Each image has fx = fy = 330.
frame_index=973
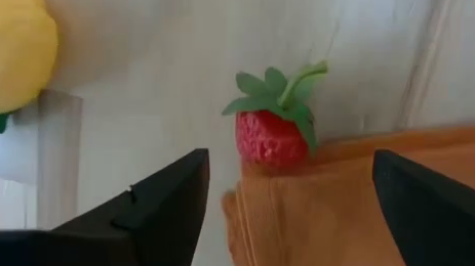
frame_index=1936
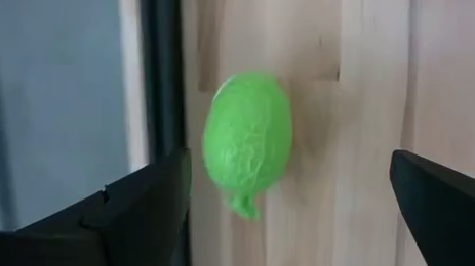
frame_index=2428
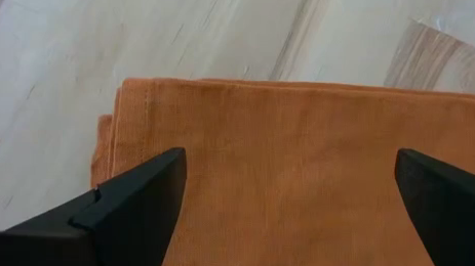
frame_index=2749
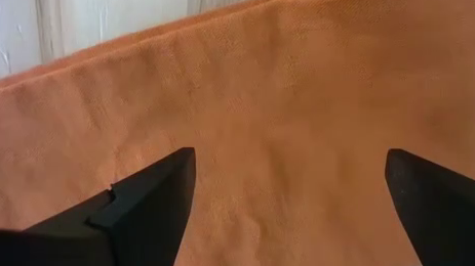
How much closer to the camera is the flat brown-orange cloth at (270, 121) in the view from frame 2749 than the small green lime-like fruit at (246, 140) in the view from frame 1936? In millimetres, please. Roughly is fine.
35 millimetres.
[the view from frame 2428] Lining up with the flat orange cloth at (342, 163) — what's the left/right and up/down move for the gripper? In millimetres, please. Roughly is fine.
Right 29 millimetres and down 27 millimetres.
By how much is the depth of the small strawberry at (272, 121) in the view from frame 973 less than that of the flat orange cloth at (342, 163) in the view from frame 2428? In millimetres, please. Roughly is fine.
40 millimetres.
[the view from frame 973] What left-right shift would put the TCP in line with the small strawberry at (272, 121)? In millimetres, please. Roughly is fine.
Left 6 millimetres.
